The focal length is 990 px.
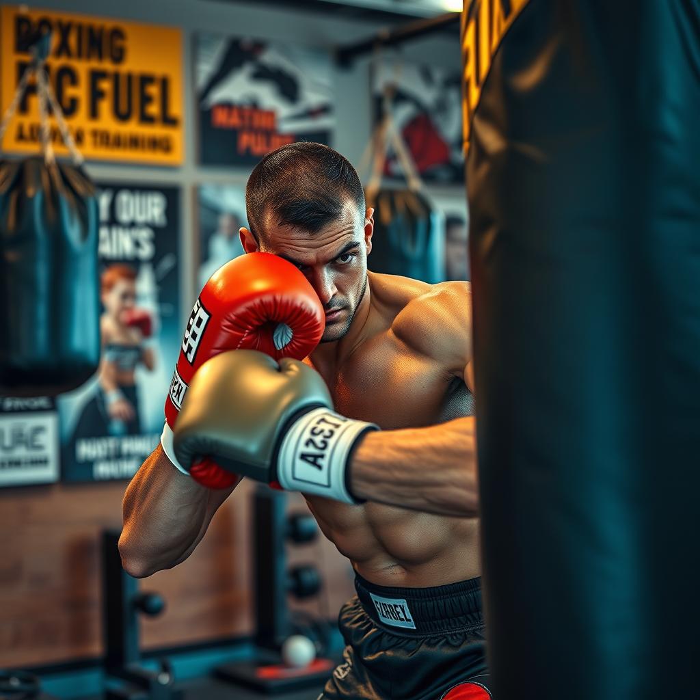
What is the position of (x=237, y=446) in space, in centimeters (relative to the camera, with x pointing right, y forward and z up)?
(-12, 110, -11)

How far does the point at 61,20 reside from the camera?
423cm

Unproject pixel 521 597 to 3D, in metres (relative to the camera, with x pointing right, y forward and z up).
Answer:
(0.15, 0.88, -0.22)

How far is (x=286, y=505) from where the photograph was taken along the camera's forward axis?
450cm

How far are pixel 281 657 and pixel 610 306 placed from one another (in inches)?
150

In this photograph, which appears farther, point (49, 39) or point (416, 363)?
point (49, 39)

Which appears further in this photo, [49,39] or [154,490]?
[49,39]

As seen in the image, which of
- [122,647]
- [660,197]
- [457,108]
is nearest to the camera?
[660,197]

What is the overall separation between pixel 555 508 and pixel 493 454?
0.09m

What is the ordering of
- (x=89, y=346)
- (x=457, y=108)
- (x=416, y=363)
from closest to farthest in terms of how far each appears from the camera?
(x=416, y=363) → (x=89, y=346) → (x=457, y=108)

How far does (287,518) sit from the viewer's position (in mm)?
4461

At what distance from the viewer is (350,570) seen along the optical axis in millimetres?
4938

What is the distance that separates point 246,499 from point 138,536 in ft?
9.36

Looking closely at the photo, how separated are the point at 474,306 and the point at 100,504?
11.8 feet

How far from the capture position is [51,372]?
2.94 m

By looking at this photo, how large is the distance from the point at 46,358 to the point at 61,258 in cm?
30

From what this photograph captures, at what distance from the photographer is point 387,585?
1.88 meters

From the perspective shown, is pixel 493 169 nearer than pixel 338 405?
Yes

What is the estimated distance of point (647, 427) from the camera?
0.85 meters

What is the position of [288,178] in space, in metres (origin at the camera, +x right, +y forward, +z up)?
(-0.11, 1.75, 0.30)

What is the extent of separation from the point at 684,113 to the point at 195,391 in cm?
62

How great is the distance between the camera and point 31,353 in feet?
9.53

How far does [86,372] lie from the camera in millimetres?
3021
